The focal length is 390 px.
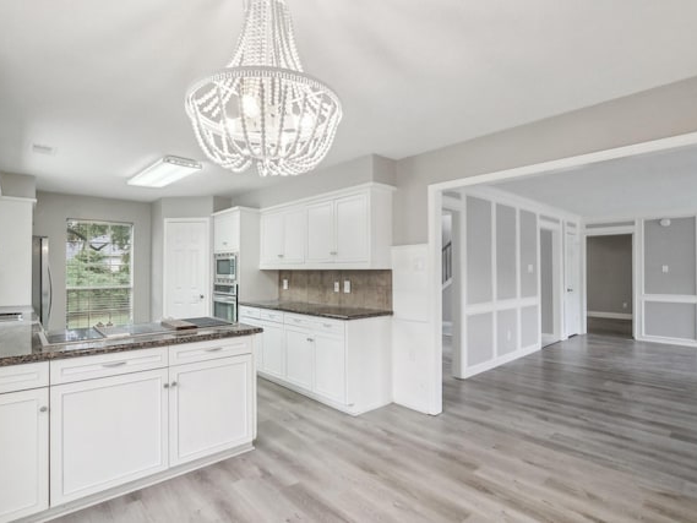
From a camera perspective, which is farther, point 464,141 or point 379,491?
point 464,141

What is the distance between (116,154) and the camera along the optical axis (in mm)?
3944

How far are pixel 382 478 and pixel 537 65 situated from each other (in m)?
2.72

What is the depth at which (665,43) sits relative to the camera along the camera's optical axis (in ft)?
6.81

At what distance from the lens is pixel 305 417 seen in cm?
362

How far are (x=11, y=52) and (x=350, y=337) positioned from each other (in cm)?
306

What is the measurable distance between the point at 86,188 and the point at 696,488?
7.03 metres

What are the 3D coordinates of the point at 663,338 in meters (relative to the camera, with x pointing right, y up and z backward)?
(5.74, -1.41, -7.34)

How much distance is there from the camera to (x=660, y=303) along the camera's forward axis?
7384mm

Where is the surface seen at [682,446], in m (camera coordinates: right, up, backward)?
(2.57, -1.43, -3.10)

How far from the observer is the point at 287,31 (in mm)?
1831

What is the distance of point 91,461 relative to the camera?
221cm

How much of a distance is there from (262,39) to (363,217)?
2378 mm

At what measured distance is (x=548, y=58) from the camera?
7.27ft

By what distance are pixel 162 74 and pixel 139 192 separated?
402 cm

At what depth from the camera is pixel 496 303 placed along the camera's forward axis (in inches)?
214

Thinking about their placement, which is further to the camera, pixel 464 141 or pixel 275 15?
pixel 464 141

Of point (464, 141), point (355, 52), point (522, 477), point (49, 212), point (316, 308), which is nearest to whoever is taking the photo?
point (355, 52)

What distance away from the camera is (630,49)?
2130mm

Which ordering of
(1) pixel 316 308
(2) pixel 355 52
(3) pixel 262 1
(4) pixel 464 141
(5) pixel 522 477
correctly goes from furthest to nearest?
(1) pixel 316 308
(4) pixel 464 141
(5) pixel 522 477
(2) pixel 355 52
(3) pixel 262 1

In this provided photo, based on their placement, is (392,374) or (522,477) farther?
(392,374)

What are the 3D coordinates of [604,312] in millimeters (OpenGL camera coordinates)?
(6998, -1411, -10971)

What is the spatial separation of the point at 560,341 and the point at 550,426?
4.41 m
